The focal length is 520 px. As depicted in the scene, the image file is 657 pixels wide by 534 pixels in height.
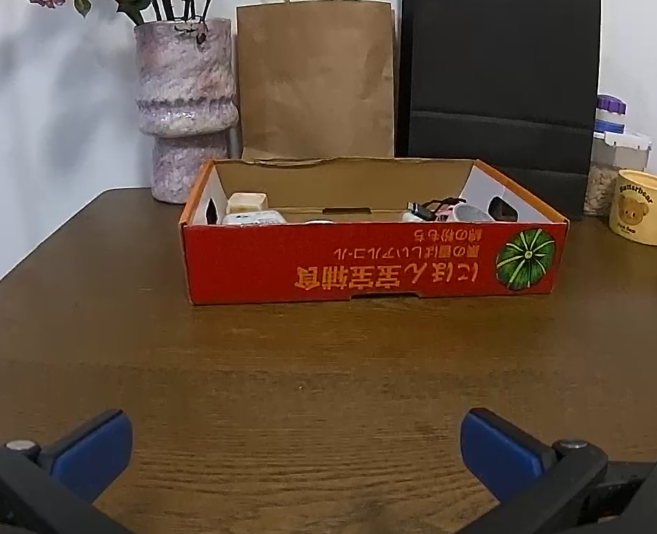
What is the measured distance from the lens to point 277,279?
0.410m

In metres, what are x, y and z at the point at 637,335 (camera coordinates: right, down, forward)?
(0.268, 0.056, 0.386)

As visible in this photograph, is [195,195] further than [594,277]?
No

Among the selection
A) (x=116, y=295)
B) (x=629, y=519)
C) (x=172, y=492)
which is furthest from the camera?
(x=116, y=295)

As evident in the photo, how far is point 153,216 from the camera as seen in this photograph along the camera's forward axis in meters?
0.617

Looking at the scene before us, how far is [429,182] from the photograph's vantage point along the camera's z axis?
628 millimetres

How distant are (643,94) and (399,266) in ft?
1.996

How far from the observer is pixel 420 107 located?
23.94 inches

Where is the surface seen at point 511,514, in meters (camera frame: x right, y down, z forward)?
(0.029, 0.038, 0.071)

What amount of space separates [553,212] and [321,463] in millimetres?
320

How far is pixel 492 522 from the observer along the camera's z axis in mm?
69

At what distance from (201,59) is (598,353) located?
52.8 cm

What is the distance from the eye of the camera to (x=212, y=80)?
597mm

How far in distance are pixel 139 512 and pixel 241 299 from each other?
0.216 m

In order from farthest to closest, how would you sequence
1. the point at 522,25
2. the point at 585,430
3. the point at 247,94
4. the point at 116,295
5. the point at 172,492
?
1. the point at 247,94
2. the point at 522,25
3. the point at 116,295
4. the point at 585,430
5. the point at 172,492

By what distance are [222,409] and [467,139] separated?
1.547ft

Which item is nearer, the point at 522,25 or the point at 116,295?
the point at 116,295

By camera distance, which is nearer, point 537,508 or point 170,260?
point 537,508

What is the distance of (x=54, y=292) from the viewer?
0.431m

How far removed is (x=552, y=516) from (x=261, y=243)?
0.341 meters

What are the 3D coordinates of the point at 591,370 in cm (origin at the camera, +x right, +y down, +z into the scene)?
(19.6, 7.4, 34.2)

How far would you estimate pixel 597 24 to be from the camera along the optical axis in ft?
1.803

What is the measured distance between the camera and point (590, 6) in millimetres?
542
